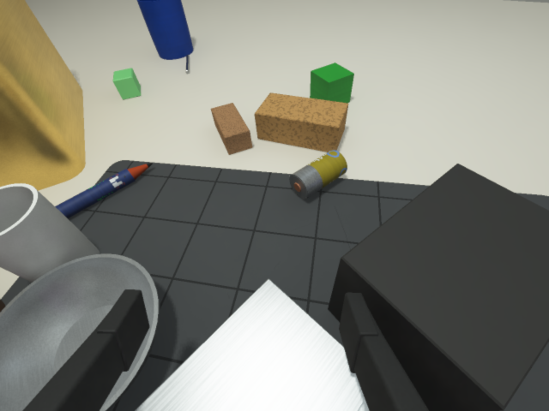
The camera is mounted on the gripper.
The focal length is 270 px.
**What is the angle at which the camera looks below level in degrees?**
51

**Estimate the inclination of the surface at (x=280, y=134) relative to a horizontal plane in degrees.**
90

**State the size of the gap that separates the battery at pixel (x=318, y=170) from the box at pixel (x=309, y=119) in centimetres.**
2.0

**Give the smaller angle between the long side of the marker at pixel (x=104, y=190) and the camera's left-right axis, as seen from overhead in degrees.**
43

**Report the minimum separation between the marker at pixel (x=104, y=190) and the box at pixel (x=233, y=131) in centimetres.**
7.9

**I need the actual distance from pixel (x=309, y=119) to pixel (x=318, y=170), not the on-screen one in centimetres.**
6.6

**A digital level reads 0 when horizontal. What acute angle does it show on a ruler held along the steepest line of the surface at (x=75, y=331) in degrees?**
0

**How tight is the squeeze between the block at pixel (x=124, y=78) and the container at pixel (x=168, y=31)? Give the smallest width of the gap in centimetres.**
9.3

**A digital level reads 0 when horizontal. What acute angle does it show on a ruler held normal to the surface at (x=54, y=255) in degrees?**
2

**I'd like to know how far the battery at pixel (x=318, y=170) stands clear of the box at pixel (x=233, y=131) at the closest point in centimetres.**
7.5

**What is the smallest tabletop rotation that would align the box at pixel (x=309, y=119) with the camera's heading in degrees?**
64

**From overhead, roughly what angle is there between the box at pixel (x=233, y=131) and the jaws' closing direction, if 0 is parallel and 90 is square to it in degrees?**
68

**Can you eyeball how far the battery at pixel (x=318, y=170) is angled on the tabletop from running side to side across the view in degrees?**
38

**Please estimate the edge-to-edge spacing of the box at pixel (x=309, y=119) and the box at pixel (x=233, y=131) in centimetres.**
1.1

